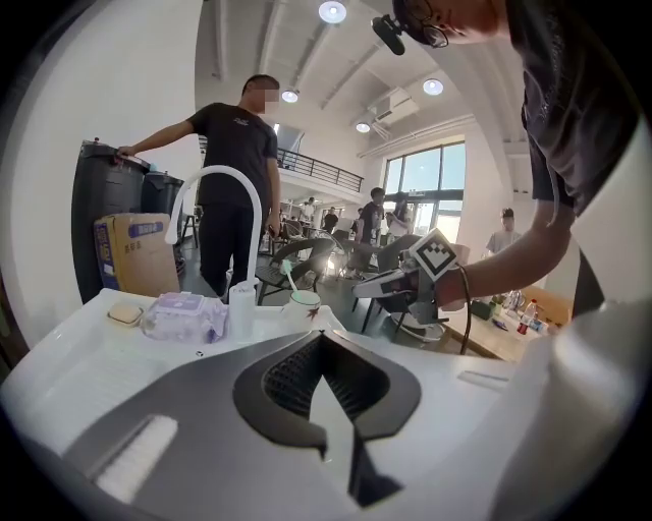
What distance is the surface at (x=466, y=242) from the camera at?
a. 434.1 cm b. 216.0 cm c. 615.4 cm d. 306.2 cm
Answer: d. 306.2 cm
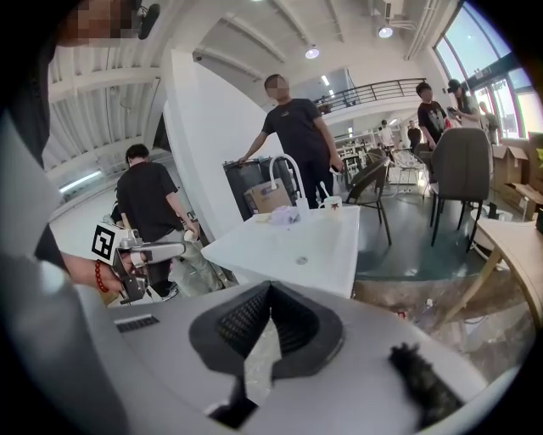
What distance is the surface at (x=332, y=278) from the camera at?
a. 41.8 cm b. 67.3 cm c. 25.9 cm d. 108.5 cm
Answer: c. 25.9 cm
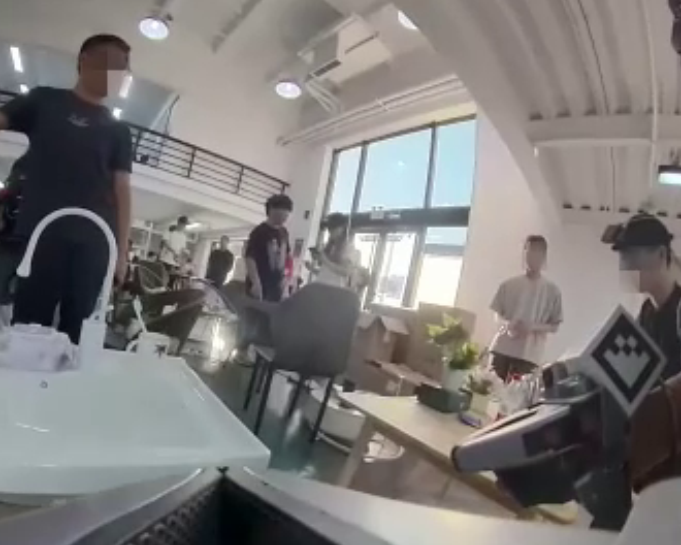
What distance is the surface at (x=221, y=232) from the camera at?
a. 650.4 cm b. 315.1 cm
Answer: a. 650.4 cm
